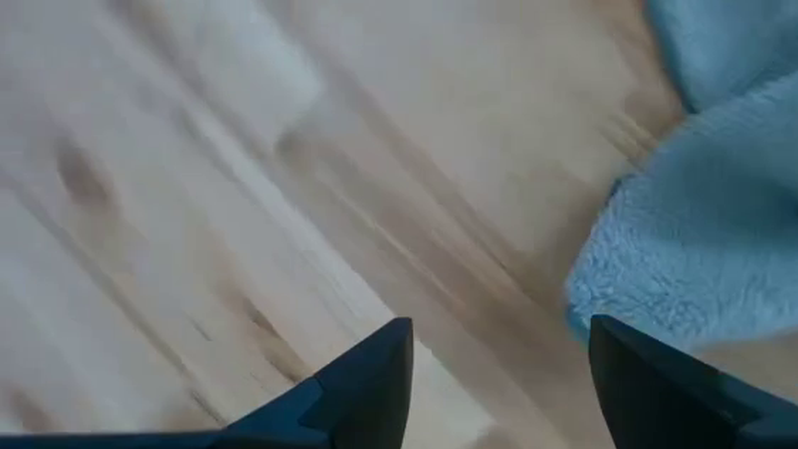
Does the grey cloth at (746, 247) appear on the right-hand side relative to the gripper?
Yep.
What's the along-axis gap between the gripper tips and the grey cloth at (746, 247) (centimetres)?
Looks like 5.0 cm.
